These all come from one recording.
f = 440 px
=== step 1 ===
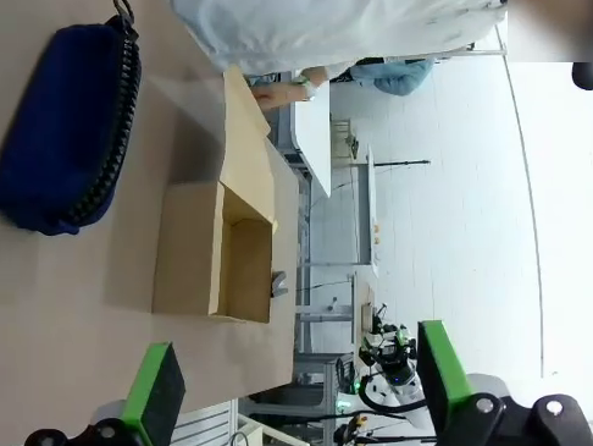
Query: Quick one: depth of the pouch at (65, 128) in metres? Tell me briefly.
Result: 0.35 m, roughly.
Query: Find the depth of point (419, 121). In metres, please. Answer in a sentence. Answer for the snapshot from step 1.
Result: It's 4.55 m away.
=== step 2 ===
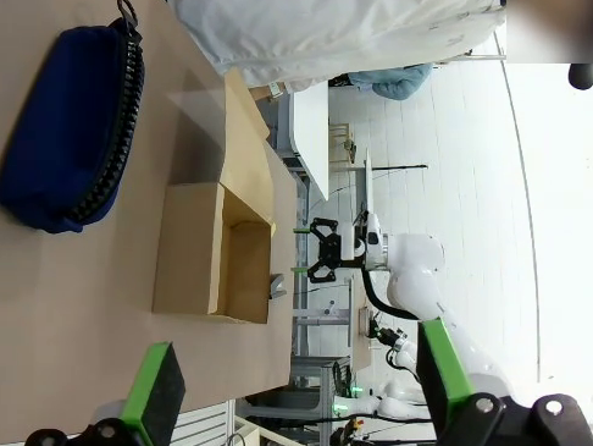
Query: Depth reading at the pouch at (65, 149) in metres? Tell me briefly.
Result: About 0.35 m.
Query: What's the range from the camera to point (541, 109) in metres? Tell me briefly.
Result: Approximately 4.21 m.
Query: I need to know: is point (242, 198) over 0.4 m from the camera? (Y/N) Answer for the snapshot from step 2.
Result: Y
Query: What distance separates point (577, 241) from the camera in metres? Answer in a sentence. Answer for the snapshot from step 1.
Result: The camera is 3.80 m from point (577, 241).
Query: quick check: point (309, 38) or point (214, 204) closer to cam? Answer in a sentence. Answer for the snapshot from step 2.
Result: Point (214, 204) is the nearer one.
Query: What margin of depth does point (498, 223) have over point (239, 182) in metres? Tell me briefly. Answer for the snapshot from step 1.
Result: by 3.44 m
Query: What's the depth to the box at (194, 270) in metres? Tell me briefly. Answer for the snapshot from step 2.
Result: Close to 0.57 m.
